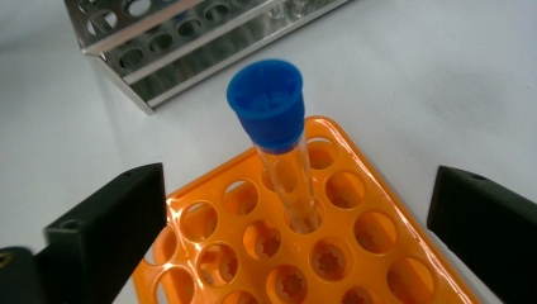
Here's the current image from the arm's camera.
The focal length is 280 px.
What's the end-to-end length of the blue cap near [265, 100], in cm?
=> Roughly 2.0 cm
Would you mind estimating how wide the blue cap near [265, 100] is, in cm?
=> Roughly 1.4 cm
